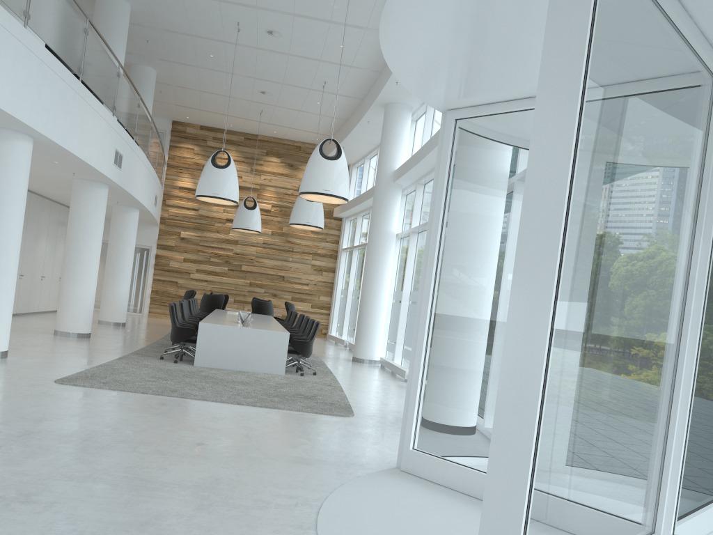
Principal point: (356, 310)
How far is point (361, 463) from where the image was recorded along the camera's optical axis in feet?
17.7

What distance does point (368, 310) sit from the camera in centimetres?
1451

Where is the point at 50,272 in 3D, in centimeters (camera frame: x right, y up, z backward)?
(-849, 106, -1714)

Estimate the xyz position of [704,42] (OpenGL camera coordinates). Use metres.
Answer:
(1.15, 0.88, -2.04)

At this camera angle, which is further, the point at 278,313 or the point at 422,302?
the point at 278,313

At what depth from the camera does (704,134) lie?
202 centimetres

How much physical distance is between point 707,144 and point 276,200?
20054mm

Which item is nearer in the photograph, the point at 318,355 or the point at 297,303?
the point at 318,355

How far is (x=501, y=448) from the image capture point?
233 centimetres

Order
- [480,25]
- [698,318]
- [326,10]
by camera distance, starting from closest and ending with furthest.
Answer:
[698,318], [480,25], [326,10]

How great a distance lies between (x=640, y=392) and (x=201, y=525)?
2568 mm

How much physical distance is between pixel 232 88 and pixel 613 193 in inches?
633

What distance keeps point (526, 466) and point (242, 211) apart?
55.0ft

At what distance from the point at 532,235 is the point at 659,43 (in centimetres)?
76

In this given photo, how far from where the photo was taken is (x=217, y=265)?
21.2 meters

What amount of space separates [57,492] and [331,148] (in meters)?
17.6

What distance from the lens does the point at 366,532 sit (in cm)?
378

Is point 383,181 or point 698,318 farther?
point 383,181

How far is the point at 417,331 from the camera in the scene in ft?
17.7

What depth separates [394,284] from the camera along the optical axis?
50.6 ft

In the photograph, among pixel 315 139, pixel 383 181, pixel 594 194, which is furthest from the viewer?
pixel 315 139

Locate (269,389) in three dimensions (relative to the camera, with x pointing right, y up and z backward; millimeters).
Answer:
(-1246, -1122, -8803)

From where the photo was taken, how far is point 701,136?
2026 mm
